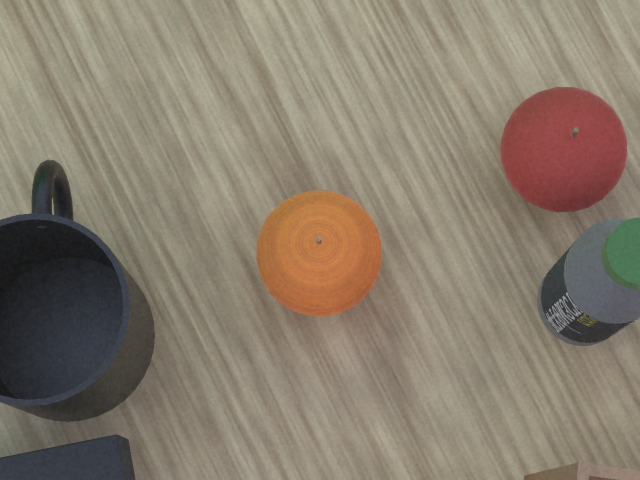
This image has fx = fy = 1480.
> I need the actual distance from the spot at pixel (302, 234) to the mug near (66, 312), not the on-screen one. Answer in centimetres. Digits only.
14.3
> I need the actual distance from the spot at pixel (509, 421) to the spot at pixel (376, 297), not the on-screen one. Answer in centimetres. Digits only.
9.7
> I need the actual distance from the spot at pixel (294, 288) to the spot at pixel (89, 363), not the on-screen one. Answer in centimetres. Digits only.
12.4
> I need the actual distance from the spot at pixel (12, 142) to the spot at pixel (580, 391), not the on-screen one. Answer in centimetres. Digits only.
33.8
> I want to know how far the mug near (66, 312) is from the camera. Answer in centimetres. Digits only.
79.6
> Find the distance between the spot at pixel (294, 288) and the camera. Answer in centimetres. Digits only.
75.1
